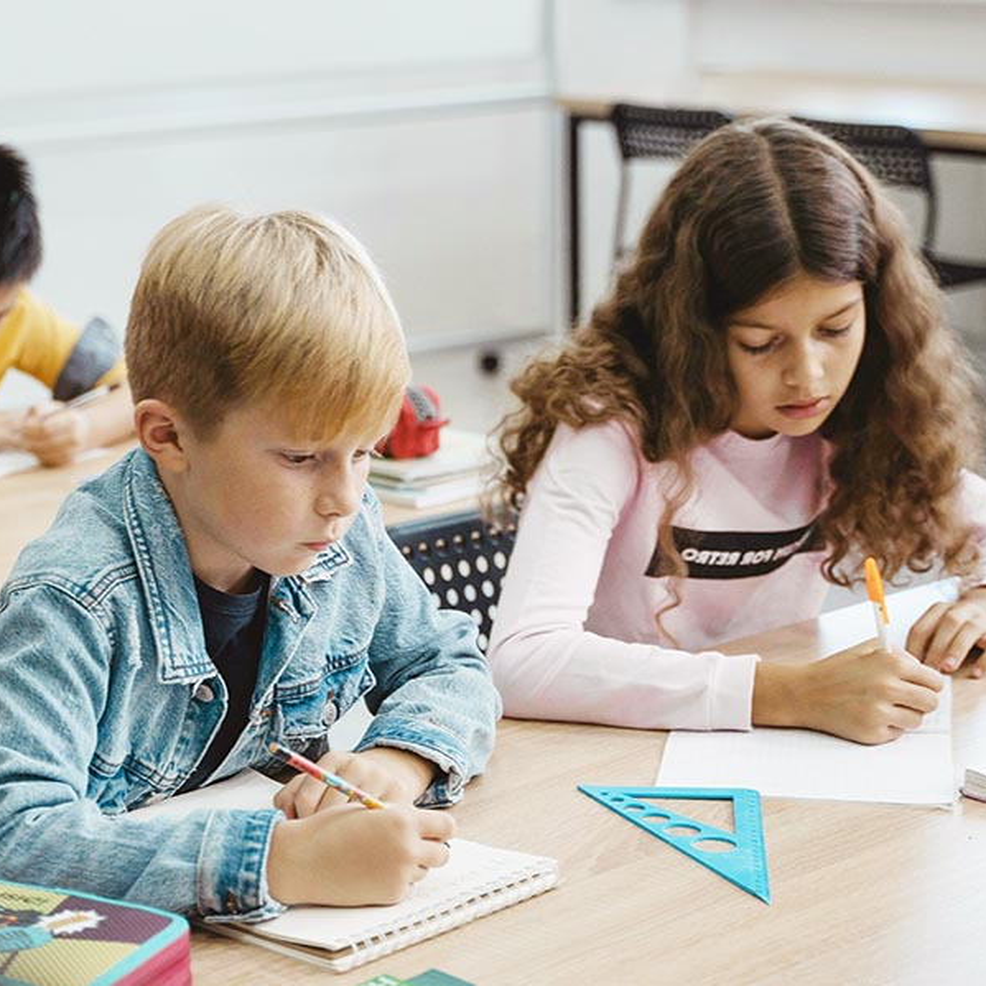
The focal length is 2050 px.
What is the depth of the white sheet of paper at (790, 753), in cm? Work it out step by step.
Opposite edges: (656, 772), (963, 772)
True size ~ 21.3 cm
Size in the image = 963 - 656 = 307 px
Distance from the camera = focal length * true size / size in the image = 2050 * 21.3 / 307 = 142.2 cm
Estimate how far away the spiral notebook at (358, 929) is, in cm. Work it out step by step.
Opposite edges: (141, 810), (496, 911)
True size ~ 20.6 cm
Size in the image = sqrt((496 - 141)**2 + (911 - 810)**2) = 369 px
Distance from the camera = focal length * true size / size in the image = 2050 * 20.6 / 369 = 114.4 cm
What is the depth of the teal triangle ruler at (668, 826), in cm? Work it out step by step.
Opposite edges: (579, 786), (771, 901)
True size ~ 14.2 cm
Size in the image = sqrt((771 - 579)**2 + (901 - 786)**2) = 224 px
Distance from the camera = focal length * true size / size in the image = 2050 * 14.2 / 224 = 130.0 cm
